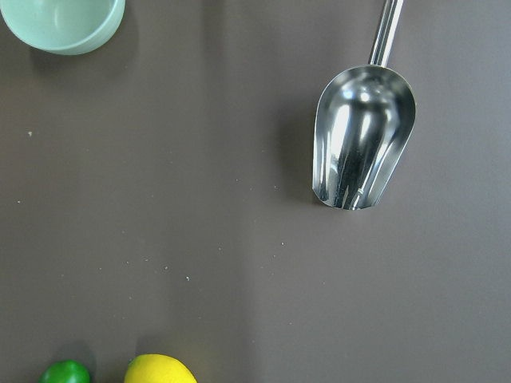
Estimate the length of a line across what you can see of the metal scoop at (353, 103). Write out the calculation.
Actual size ≈ 9.5 cm
Edges: (318, 101), (414, 107)
Size in pixels = sqrt((414 - 318)^2 + (107 - 101)^2) = 96 px
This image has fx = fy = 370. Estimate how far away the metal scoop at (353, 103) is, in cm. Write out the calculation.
Distance from the camera = focal length * actual size / size in pixels = 370 * 9.5 / 96 = 36.6 cm
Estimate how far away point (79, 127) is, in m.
0.437
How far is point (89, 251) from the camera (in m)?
0.428
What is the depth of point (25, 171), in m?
0.439
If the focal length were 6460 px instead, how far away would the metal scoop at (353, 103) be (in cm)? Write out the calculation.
Distance from the camera = focal length * actual size / size in pixels = 6460 * 9.5 / 96 = 639.3 cm
